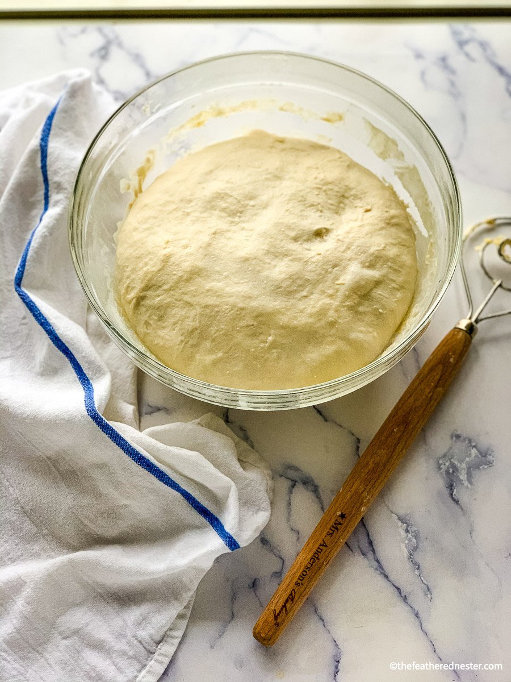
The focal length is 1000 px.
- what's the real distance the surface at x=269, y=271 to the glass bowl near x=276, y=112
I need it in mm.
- 162 mm
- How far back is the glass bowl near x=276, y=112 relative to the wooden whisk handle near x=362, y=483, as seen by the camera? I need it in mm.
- 109 mm
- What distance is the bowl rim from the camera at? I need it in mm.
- 582 mm
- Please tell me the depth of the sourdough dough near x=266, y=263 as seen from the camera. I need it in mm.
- 629 mm
